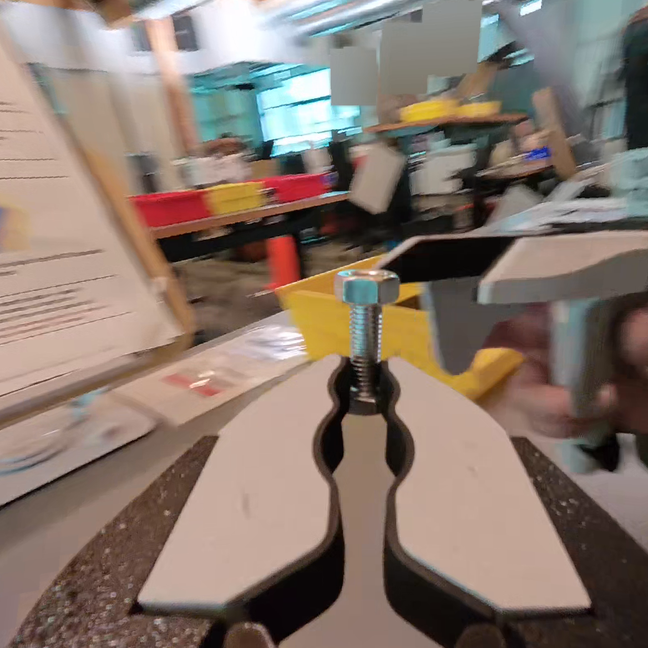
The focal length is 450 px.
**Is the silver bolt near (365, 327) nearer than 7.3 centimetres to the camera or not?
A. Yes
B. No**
B

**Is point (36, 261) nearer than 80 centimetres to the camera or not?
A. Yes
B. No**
A

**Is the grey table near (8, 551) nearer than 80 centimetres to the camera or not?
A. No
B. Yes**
B

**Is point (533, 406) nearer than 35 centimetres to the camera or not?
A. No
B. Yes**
B

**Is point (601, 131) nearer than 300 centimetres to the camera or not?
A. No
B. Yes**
B

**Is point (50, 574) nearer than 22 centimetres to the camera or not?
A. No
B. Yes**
A

